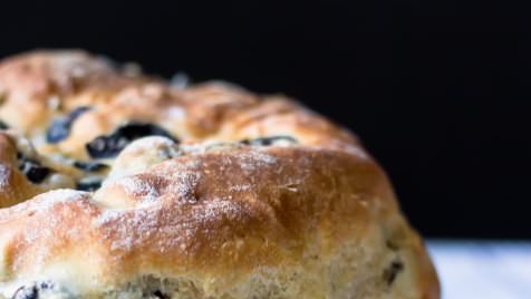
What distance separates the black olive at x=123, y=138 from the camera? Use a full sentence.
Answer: The camera is separated from the black olive at x=123, y=138 by 31.9 cm.
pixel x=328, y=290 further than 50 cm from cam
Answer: No.
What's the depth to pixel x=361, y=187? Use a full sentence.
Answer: The range from the camera to pixel x=361, y=187 is 31.0 cm.
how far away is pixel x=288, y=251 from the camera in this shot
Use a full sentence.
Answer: The photo places pixel x=288, y=251 at a depth of 28.4 cm.
